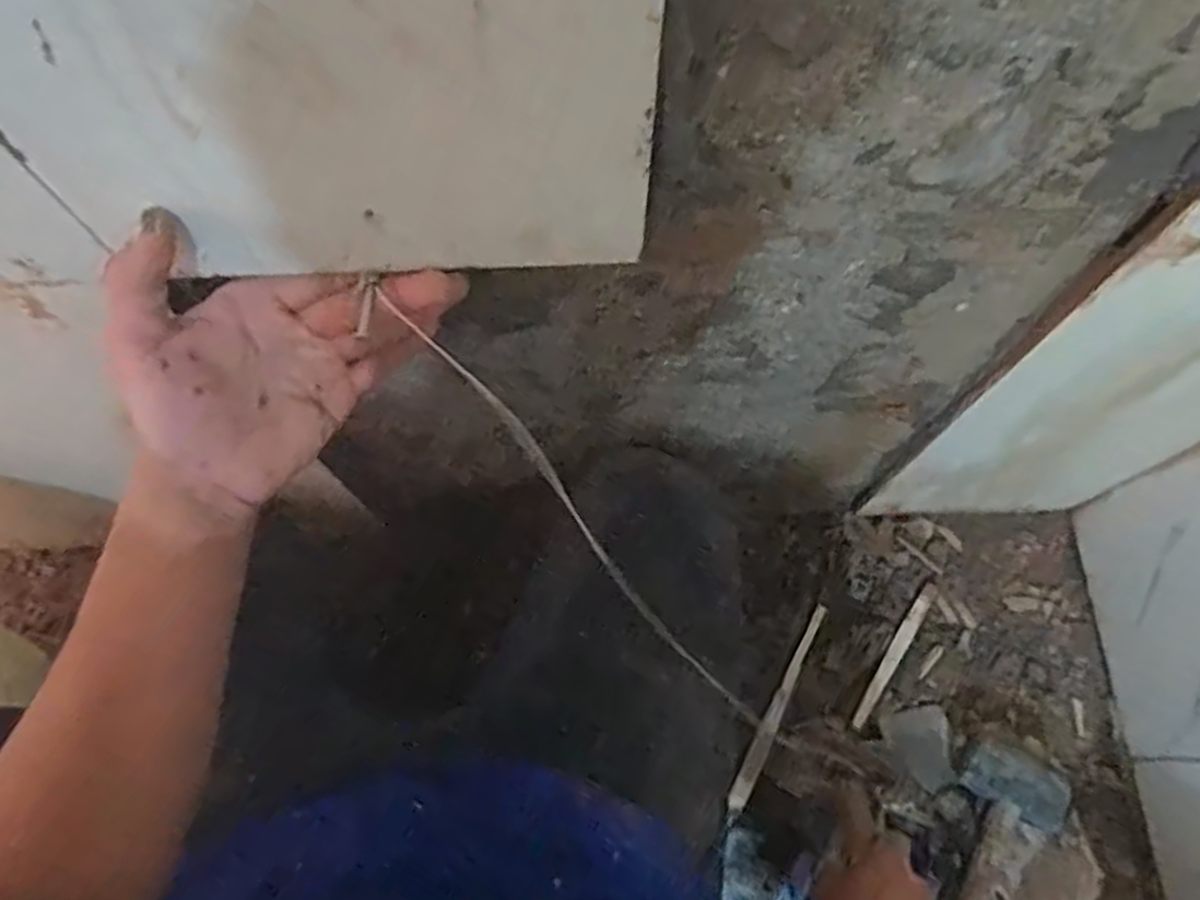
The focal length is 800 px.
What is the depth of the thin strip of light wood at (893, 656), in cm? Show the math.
Edge pixels: (933, 583), (853, 729)
Physical size ≈ 17.0 cm
Size in pixels = √((933 - 853)² + (729 - 583)²) = 166 px
Distance from the camera = focal length · physical size / size in pixels = 800 · 17.0 / 166 = 81.9 cm
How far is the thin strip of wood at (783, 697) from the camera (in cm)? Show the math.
Edge pixels: (822, 604), (729, 815)
Physical size ≈ 23.1 cm
Size in pixels = √((822 - 729)² + (815 - 604)²) = 231 px
Distance from the camera = focal length · physical size / size in pixels = 800 · 23.1 / 231 = 80.0 cm
